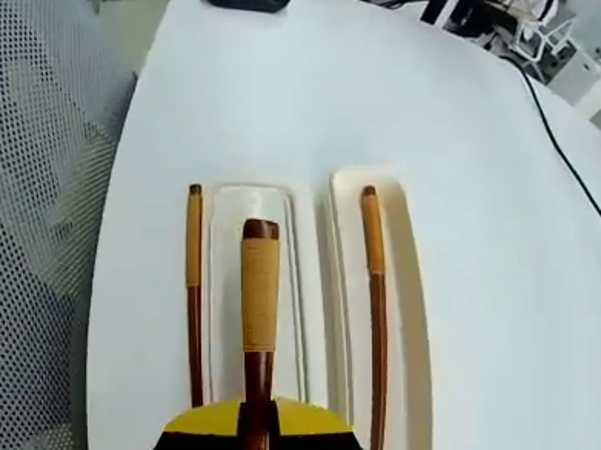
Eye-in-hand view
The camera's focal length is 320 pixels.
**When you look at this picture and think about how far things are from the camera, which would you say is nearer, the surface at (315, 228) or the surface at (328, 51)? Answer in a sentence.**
Looking at the surface at (315, 228) and the surface at (328, 51), the camera sits closer to the surface at (315, 228).

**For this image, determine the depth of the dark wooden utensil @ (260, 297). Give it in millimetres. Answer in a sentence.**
The z-distance from the camera to the dark wooden utensil @ (260, 297) is 112 mm.

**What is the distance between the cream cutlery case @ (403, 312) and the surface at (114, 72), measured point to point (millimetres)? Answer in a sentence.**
The distance separating the cream cutlery case @ (403, 312) and the surface at (114, 72) is roughly 273 mm.

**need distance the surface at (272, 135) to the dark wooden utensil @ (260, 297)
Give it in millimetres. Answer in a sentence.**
distance from the surface at (272, 135) to the dark wooden utensil @ (260, 297) is roughly 150 mm

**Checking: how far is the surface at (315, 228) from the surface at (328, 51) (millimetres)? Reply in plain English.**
Straight-line distance, the surface at (315, 228) to the surface at (328, 51): 210 mm.

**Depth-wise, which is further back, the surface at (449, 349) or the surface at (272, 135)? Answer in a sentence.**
Out of the surface at (449, 349) and the surface at (272, 135), the one further from the camera is the surface at (272, 135).

